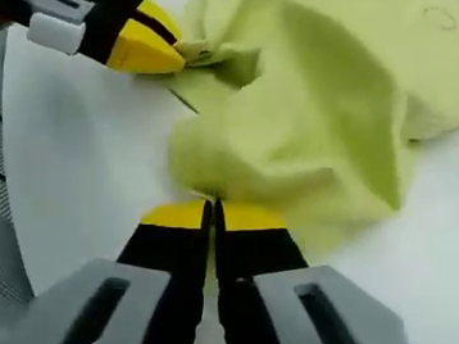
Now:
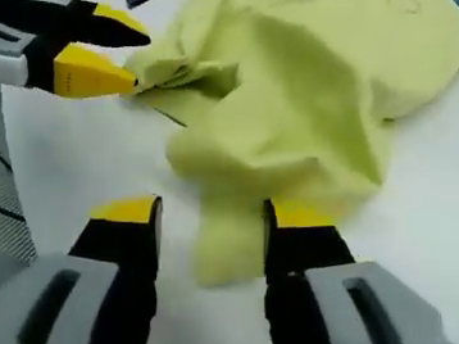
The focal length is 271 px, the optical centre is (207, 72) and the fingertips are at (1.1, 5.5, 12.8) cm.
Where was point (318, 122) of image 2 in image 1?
[339, 129]
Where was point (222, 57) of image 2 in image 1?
[244, 40]
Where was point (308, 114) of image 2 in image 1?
[329, 118]
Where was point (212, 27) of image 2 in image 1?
[239, 8]
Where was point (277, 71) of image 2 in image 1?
[301, 63]
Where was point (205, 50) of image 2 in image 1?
[229, 32]
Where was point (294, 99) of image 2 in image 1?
[315, 98]
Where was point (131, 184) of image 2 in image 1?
[131, 167]
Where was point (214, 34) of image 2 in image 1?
[240, 15]
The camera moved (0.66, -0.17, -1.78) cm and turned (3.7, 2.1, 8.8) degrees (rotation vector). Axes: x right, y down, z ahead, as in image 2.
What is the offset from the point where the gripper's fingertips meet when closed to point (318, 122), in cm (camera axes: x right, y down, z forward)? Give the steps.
In image 1: (339, 129)
Lens distortion: too large to triangulate
Depth: about 13.4 cm
Right of the camera: about 5.9 cm
Down from the camera: about 2.6 cm
From the fingertips = (right, down, depth) - fingertips = (5.9, 2.6, 13.4) - (1.1, 5.5, 12.8) = (4.8, -2.9, 0.6) cm
If I closed now, would that point be between the fingertips? no
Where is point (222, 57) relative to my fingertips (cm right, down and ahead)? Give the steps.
In image 1: (244, 40)
Lens distortion: small
Without the rotation = (244, 40) rotated by (-3.7, -2.1, -8.8) degrees = (230, 53)
Disparity in x = 230 - 222 = 8 px, too small to triangulate
Depth: about 19.7 cm
Right of the camera = (x - centre x) * depth / focal length = (222 - 207) * 19.7 / 271 = 1.1 cm
Down from the camera = (y - centre y) * depth / focal length = (57 - 72) * 19.7 / 271 = -1.1 cm
From the fingertips = (right, down, depth) - fingertips = (1.1, -1.1, 19.7) - (1.1, 5.5, 12.8) = (0.0, -6.6, 6.9) cm
If I closed now, would that point be between the fingertips? no
